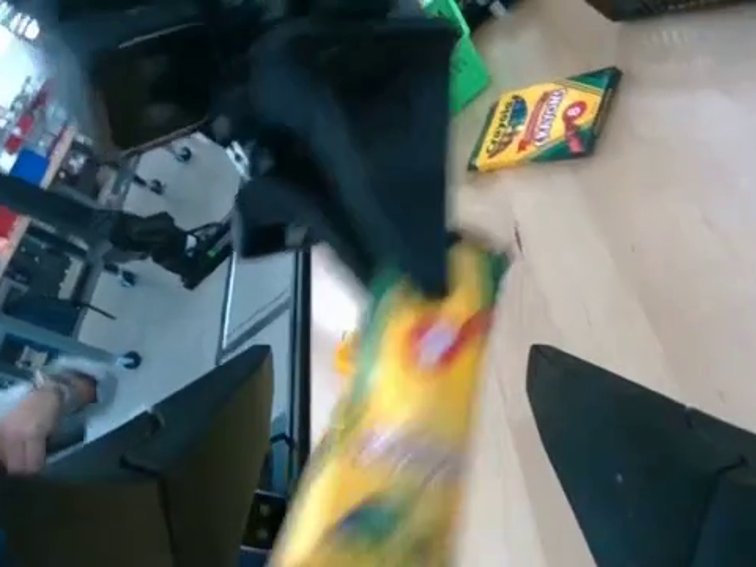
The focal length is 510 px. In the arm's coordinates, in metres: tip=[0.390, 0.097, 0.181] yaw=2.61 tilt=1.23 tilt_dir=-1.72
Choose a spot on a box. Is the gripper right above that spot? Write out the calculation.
Box: at (392, 426)
Going straight down, the gripper lands at: (724, 533)
Error right in the picture: about -0.018 m
Error up in the picture: about -0.003 m
Picture right, in the arm's axes = (cos(yaw), sin(yaw)) = (cos(2.61), sin(2.61)) = (-0.862, 0.507)
Picture up, in the arm's axes = (-sin(yaw), cos(yaw)) = (-0.507, -0.862)
Move = error right * picture right + error up * picture up = -0.018 * (-0.862, 0.507) + (-0.003) * (-0.507, -0.862) = (0.017, -0.007) m
New position = tip + move = (0.390, 0.097) + (0.017, -0.007) = (0.407, 0.090) m
Distance to move = sqrt(0.017^2 + (-0.007)^2) = 0.018 m
Lined up (within 0.02 m)? 0.018 < 0.02, so yes
